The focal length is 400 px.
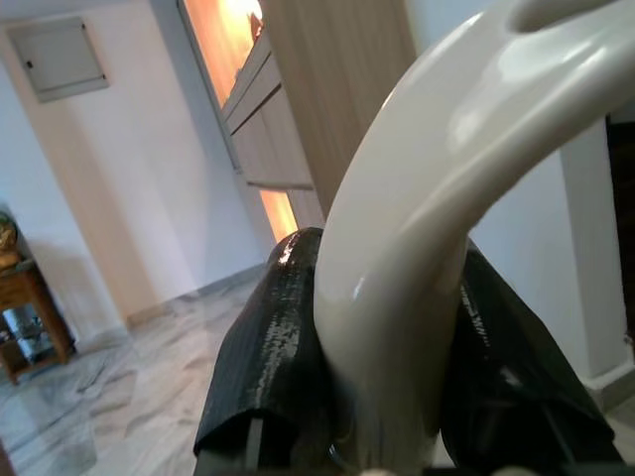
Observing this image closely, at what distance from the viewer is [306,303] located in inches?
2.49

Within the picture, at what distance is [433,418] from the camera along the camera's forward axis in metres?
0.06

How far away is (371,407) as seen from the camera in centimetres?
6.1

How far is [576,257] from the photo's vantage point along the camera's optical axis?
3.016ft

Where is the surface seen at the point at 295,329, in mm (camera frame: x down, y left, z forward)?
(14, 3, 60)

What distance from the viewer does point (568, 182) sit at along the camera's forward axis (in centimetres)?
88.6

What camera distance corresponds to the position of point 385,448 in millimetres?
65

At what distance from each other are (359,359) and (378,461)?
2.2 centimetres

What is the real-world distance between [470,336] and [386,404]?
0.64 inches

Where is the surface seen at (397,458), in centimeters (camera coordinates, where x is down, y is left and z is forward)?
(3.7, -1.3, 6.6)

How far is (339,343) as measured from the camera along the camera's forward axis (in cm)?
5.8

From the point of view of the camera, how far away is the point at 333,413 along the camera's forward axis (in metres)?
0.06

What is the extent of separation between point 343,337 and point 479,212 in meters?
0.03

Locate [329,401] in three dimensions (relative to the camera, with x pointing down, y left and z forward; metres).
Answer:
(0.026, -0.002, 0.061)

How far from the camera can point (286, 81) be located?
1083mm
